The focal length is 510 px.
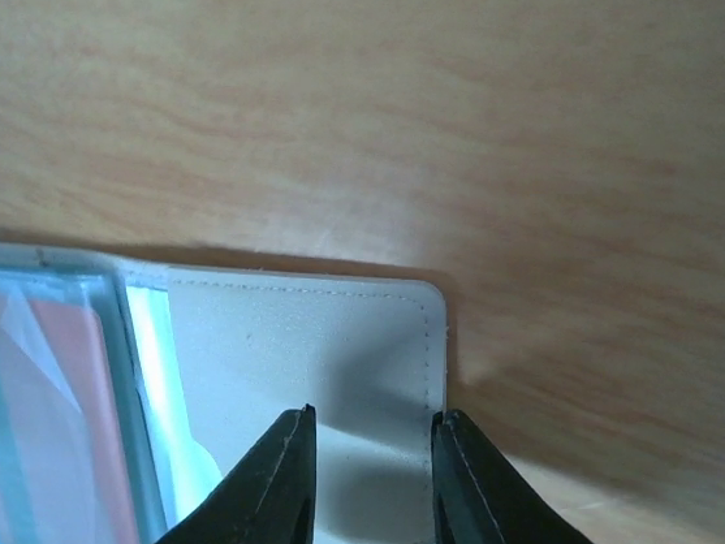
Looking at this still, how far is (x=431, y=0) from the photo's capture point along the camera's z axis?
0.08m

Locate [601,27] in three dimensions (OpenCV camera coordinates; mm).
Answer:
(34, -34, 70)

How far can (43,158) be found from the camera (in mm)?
117

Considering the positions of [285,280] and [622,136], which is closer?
[622,136]

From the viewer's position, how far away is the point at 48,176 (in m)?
0.12

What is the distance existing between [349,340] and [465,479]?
34 millimetres

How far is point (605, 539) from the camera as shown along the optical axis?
0.10 meters

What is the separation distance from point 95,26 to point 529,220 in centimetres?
9.2

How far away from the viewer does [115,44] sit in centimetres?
10.0

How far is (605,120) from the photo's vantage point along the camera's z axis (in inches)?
2.88

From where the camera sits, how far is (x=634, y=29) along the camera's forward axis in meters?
0.07

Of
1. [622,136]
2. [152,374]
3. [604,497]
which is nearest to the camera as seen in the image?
[622,136]

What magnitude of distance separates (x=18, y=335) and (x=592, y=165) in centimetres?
13.0

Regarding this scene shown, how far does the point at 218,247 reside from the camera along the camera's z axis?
107 millimetres

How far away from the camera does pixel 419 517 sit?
105 mm

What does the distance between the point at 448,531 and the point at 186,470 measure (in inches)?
2.66

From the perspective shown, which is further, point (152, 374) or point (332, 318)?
point (152, 374)

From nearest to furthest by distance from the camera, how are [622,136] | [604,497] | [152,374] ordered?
[622,136] → [604,497] → [152,374]

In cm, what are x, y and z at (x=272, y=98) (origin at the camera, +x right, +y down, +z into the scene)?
(-1.6, -3.1, 9.2)

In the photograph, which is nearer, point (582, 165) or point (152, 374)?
point (582, 165)

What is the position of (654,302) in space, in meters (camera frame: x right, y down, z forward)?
(0.046, 0.005, 0.079)

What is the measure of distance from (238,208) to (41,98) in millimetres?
54

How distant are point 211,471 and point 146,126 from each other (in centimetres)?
7.9
